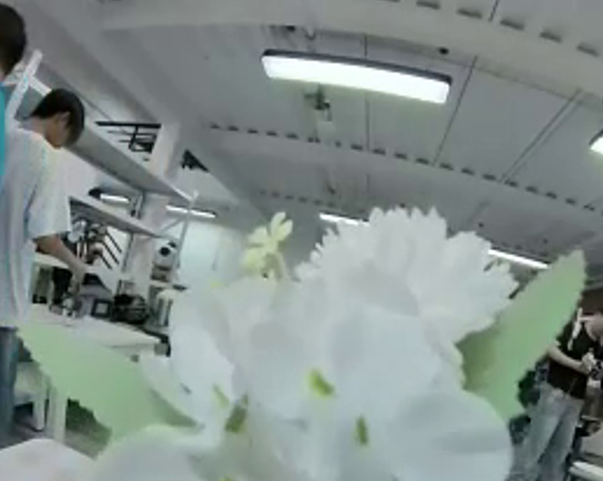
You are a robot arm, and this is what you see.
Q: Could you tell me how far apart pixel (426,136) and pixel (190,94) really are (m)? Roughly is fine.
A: about 2.5 metres
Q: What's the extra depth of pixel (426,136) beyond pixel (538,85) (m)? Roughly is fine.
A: about 1.2 metres
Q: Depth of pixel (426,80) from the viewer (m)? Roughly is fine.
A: about 2.1 metres
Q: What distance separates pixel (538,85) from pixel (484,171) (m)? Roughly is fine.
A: about 1.5 metres
